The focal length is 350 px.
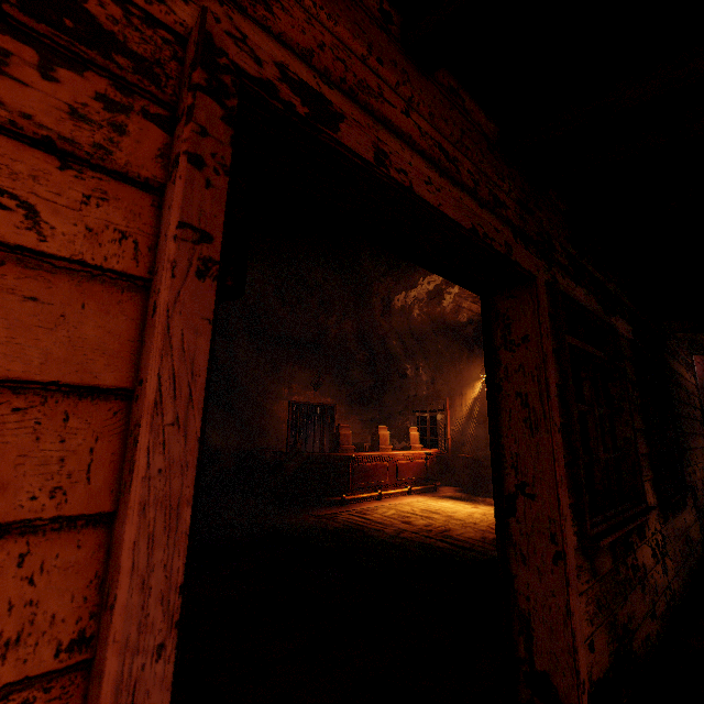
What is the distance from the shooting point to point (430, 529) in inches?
206

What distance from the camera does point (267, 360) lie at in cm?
969

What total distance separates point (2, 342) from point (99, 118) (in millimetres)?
466

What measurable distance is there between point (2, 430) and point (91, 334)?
188 mm

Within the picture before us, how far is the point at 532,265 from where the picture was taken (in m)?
1.75

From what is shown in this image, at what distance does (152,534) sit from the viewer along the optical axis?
0.54 m

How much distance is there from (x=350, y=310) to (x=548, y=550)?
6.29 metres

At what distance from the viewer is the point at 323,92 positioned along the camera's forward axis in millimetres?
1126

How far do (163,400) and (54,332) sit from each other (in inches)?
8.7

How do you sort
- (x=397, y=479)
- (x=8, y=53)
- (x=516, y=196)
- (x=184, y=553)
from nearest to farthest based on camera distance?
1. (x=184, y=553)
2. (x=8, y=53)
3. (x=516, y=196)
4. (x=397, y=479)

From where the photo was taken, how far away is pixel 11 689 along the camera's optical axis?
0.50 m

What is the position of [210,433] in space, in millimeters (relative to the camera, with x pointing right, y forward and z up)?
(-3372, 8398, -1955)

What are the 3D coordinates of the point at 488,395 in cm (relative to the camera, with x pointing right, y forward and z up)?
(72, 184, -23)

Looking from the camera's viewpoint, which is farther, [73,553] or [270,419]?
[270,419]

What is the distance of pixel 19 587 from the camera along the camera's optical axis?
0.52m

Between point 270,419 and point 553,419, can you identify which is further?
point 270,419

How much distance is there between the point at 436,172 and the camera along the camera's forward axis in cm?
152

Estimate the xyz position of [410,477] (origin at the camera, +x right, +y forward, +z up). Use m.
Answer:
(1.42, 8.49, -3.04)

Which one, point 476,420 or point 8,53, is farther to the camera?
point 476,420

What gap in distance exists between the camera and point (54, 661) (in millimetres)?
527

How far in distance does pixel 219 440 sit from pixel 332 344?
13.3 ft

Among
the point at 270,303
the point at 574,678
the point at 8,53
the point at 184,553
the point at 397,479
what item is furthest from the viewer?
the point at 397,479

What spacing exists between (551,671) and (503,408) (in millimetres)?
1091
